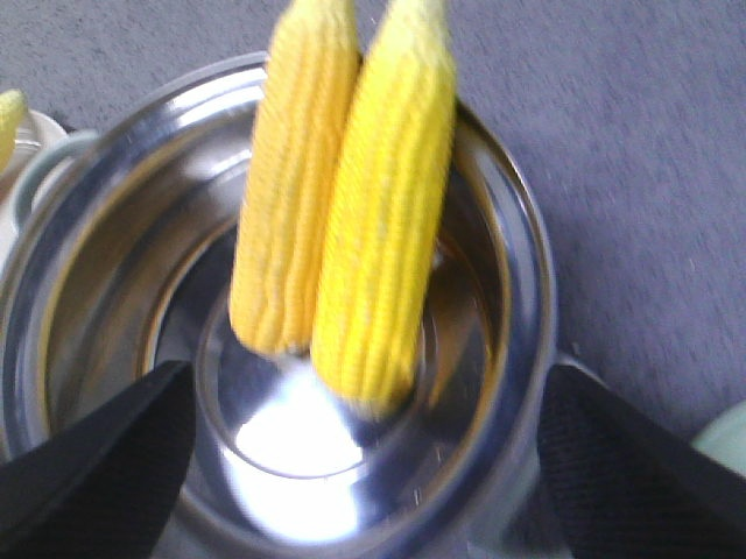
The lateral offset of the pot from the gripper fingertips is 13.0 cm to the left.
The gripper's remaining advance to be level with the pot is 17.4 cm.
